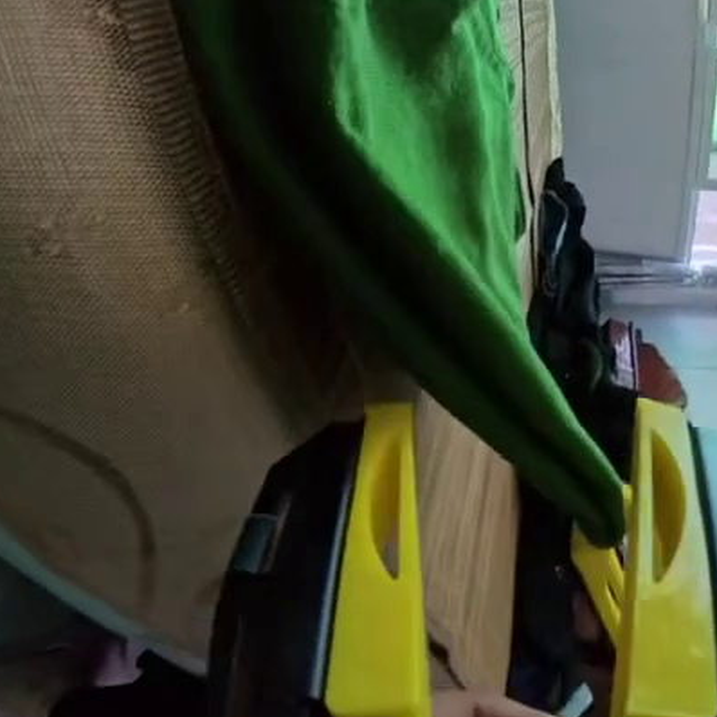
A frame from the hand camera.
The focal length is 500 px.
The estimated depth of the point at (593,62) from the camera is 2.69 meters.
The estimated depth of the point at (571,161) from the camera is 3.17 meters.
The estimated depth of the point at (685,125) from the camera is 2.68 meters.
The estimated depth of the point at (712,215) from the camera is 3.09 meters.
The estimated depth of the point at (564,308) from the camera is 1.36 meters.
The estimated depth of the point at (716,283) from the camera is 3.20 meters.
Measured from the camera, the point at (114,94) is 0.15 meters away.
